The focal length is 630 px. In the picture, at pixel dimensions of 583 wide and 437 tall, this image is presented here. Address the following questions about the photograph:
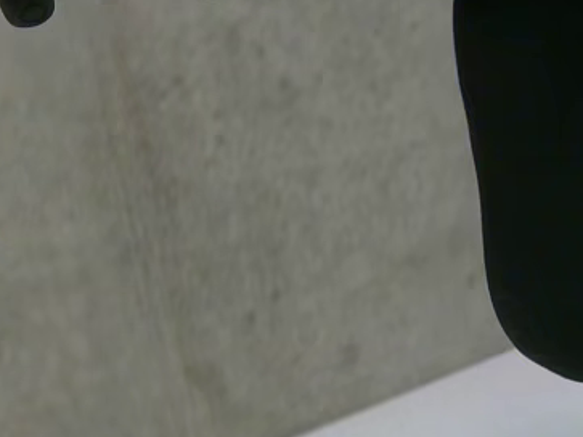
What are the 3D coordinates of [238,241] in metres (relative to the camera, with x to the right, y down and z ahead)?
(-0.060, 0.026, 0.704)

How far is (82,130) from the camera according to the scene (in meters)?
0.625

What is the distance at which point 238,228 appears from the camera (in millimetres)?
704

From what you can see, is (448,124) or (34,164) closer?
(34,164)

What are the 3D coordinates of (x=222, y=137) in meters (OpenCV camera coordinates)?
(-0.077, -0.090, 0.694)

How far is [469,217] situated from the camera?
33.59 inches

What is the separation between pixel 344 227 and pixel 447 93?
0.748 ft

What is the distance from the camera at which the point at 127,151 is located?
646 millimetres

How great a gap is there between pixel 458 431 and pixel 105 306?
0.390m

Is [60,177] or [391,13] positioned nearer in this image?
[60,177]

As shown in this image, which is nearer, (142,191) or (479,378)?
(142,191)

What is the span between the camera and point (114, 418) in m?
0.641

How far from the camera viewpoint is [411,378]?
31.88 inches

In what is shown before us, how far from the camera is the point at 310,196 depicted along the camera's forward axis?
29.31 inches

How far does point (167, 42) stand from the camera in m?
0.665

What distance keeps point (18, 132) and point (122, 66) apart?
0.127 meters

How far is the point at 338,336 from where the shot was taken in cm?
76.2

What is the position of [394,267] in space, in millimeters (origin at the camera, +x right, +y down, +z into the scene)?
(125, 61, 799)

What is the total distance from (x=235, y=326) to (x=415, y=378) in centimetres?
25.5

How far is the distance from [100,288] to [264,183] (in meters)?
0.216

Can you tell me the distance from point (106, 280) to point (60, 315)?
58 millimetres
